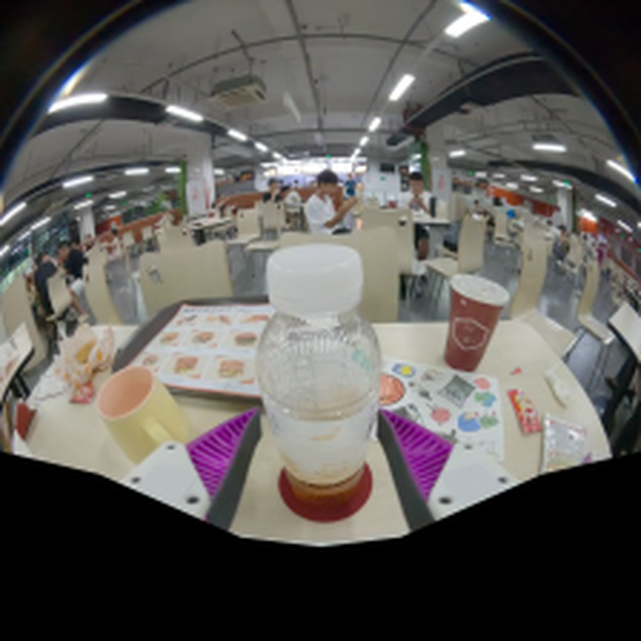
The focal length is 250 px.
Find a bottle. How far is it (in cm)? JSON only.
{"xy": [319, 361], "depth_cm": 10.3}
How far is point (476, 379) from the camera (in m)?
0.304
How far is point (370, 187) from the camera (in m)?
6.674
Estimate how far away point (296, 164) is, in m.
6.568
